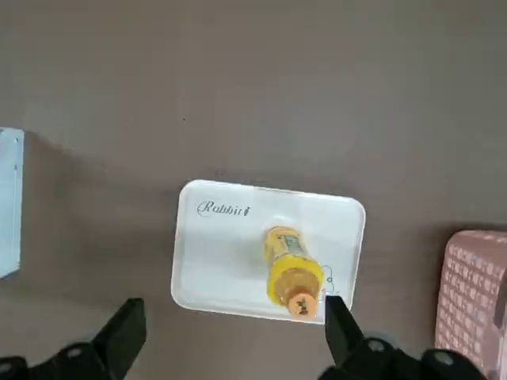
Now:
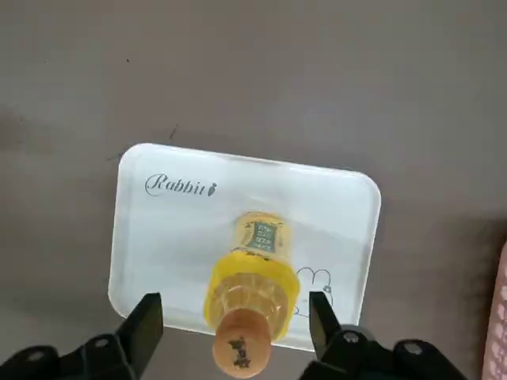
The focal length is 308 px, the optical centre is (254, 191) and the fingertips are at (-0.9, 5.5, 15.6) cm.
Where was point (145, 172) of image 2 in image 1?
[197, 200]
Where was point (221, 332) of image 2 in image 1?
[291, 297]
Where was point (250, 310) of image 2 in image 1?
[303, 286]
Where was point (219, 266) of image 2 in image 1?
[277, 264]
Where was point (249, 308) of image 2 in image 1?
[302, 285]
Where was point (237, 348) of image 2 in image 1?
[300, 305]
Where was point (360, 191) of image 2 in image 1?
[351, 210]
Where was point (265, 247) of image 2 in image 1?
[299, 252]
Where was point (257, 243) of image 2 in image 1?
[291, 249]
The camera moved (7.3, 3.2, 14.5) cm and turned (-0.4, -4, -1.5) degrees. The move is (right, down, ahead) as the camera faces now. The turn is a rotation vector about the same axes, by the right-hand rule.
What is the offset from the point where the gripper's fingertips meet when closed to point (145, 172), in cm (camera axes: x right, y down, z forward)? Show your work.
Match in image 1: (197, 200)
Lens distortion: small
Corrected for the turn = (197, 200) rotated by (0.4, 4, 1.5) degrees = (219, 197)
Shift in x = 219 − 145 = 74 px
Pixels from centre = 219 − 254 = -35 px
Depth = (focal length × move right − pixels from centre × move ahead) / shift = (308 × 7.3 − (-35) × 14.5) / 74 = (2248.4 − (-507.5)) / 74 = 2755.9 / 74 = 37.2 cm
Right of the camera = (x − centre x) × depth / focal length = (145 − 254) × 37.2 / 308 = -13.2 cm
Down from the camera = (y − centre y) × depth / focal length = (172 − 191) × 37.2 / 308 = -2.3 cm
Offset = (right, down, depth) − fingertips = (-13.2, -2.3, 37.2) − (-0.9, 5.5, 15.6) = (-12.3, -7.8, 21.6) cm
Between the fingers? no
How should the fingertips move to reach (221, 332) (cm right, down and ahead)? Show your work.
Match in image 1: (291, 297)
Lens distortion: small
Corrected for the turn = (291, 297) rotated by (0.4, 4, 1.5) degrees = (310, 297)
Shift in x = 310 − 221 = 89 px
Pixels from centre = 310 − 254 = 56 px
Depth = (focal length × move right − pixels from centre × move ahead) / shift = (308 × 7.3 − 56 × 14.5) / 89 = (2248.4 − 812) / 89 = 1436.4 / 89 = 16.1 cm
Right of the camera = (x − centre x) × depth / focal length = (221 − 254) × 16.1 / 308 = -1.7 cm
Down from the camera = (y − centre y) × depth / focal length = (332 − 191) × 16.1 / 308 = 7.4 cm
Offset = (right, down, depth) − fingertips = (-1.7, 7.4, 16.1) − (-0.9, 5.5, 15.6) = (-0.8, 1.9, 0.5) cm
Between the fingers? no
